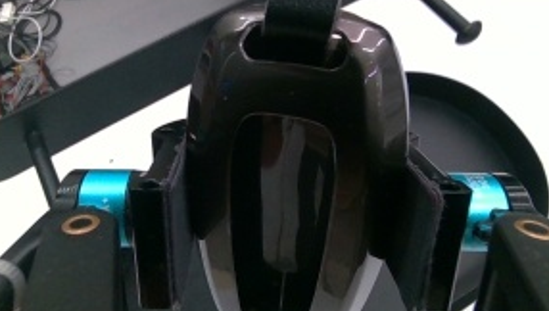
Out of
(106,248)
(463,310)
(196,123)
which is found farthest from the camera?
(463,310)

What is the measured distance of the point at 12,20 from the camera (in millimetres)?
1178

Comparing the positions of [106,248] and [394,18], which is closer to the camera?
[106,248]

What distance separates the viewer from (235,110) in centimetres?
7.9

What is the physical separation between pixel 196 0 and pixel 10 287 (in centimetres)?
128.1

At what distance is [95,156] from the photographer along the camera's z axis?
0.326 meters

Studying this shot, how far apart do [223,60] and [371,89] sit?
0.027 m

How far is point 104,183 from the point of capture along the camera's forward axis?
0.080m

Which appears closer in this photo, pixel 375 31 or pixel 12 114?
pixel 375 31

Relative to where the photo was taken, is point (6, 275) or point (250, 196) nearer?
point (6, 275)

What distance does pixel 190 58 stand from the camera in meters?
0.133

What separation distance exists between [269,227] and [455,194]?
1.48 inches

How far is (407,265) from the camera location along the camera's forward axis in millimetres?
84

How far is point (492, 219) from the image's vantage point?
0.080 metres

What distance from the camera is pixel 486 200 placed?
0.082 meters

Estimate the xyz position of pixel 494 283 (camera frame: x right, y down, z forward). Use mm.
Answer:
(35, 21, 72)

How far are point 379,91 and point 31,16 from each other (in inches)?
55.65

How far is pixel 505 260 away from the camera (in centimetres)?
6.7

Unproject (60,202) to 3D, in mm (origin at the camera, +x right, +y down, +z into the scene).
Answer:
(-41, 9, 77)

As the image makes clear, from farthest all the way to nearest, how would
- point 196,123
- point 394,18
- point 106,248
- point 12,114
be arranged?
point 394,18 → point 12,114 → point 196,123 → point 106,248

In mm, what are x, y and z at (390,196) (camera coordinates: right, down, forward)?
(23, 8, 85)

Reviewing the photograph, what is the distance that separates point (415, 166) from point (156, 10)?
4.181 ft

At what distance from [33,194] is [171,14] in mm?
1017
